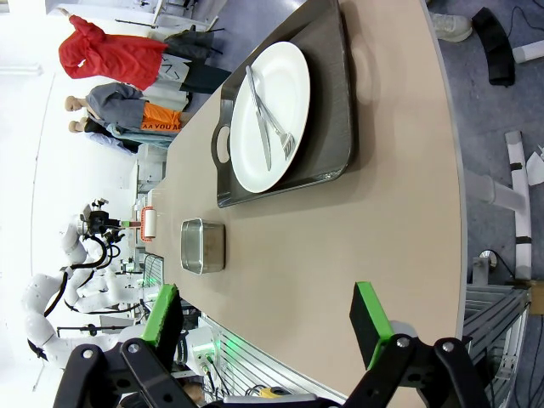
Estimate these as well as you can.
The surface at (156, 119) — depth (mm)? Estimated at 3118 millimeters.
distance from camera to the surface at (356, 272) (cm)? Approximately 34.0 centimeters.
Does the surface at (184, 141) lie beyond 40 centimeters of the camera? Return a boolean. true
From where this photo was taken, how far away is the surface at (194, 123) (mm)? About 943 millimeters from the camera.
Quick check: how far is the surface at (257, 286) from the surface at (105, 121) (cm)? It comes to 315.1 centimeters.
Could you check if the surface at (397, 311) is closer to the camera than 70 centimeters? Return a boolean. true
